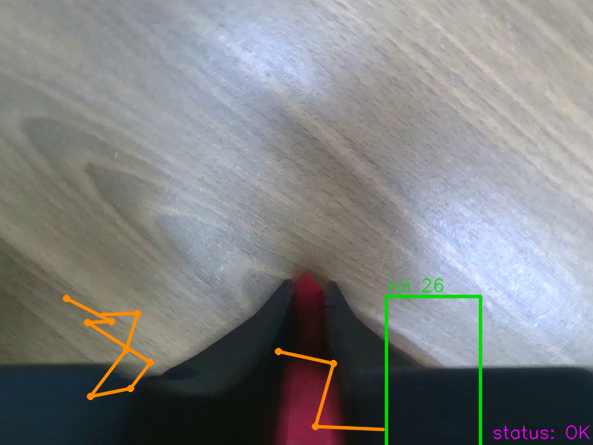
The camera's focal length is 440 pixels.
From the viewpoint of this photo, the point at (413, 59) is 13.5 centimeters away.
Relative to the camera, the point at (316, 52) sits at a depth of 13.7 centimeters.
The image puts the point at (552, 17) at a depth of 12.9 centimeters.
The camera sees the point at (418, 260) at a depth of 14.8 centimeters.
